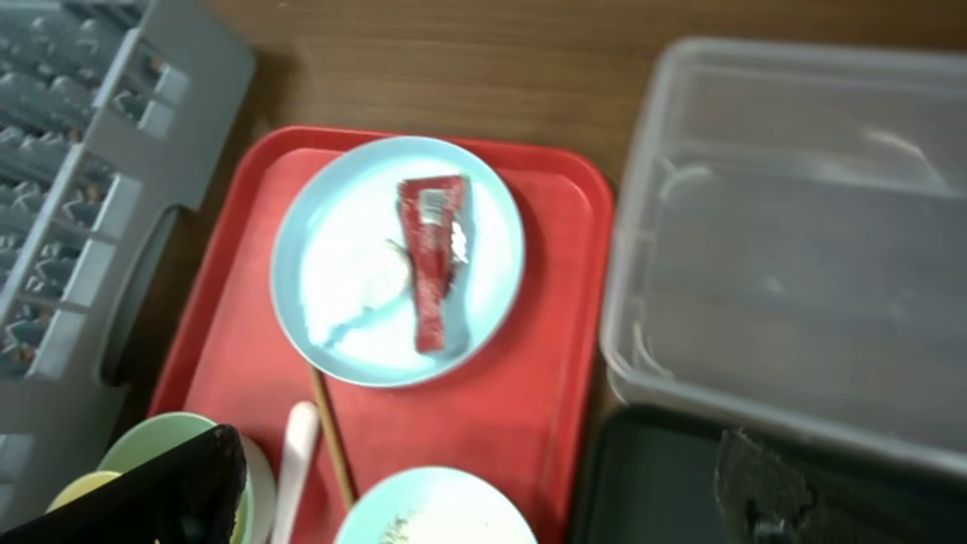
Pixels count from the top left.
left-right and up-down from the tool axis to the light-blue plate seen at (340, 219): 11 cm to the left / 5 cm down
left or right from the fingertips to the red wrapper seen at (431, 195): left
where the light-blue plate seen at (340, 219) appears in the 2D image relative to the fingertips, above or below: above
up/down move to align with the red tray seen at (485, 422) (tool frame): 15 cm down
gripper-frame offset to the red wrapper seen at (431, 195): 4 cm to the left / 3 cm down / 28 cm forward
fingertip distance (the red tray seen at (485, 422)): 24 cm
